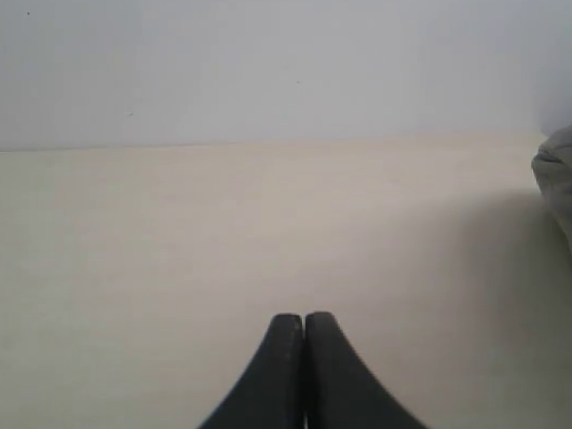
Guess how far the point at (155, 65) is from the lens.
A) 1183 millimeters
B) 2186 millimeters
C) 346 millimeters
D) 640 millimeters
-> D
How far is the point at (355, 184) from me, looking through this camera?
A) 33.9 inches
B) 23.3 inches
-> B
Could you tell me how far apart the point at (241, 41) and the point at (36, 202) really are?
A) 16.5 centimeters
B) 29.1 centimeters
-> B
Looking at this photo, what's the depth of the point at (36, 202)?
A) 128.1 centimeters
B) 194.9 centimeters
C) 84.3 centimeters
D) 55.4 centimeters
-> D
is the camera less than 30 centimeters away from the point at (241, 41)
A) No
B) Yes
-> A
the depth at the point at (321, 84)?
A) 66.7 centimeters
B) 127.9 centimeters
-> A
